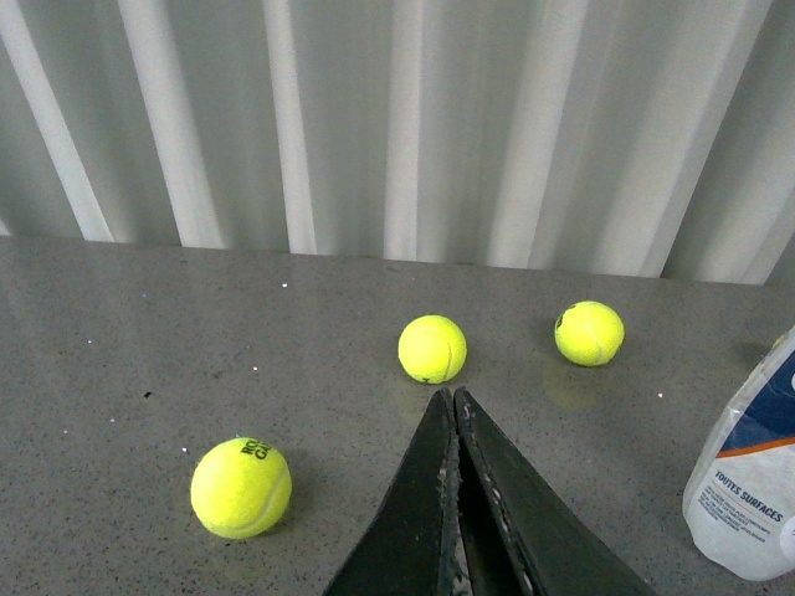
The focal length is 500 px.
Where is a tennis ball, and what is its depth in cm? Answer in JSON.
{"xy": [241, 487], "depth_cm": 32.7}
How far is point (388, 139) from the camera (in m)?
0.614
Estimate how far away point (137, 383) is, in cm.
47.9
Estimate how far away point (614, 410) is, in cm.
48.3
